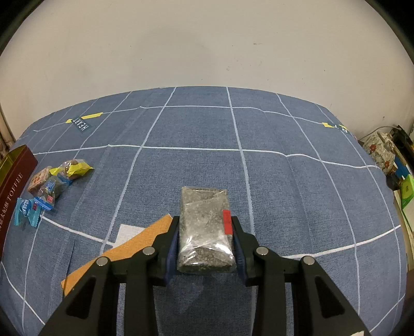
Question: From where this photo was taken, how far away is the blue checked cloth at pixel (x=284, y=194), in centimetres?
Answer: Looks like 14.7 centimetres.

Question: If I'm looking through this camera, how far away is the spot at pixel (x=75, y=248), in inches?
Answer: I'd estimate 4.1 inches.

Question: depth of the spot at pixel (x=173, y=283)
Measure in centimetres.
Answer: 9.7 centimetres or so.

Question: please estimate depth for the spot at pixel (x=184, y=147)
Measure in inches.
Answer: The depth is 7.6 inches.

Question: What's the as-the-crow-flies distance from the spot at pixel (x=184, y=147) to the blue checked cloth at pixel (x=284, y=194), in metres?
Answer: roughly 0.129 metres

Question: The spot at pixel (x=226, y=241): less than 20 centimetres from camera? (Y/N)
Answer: Y

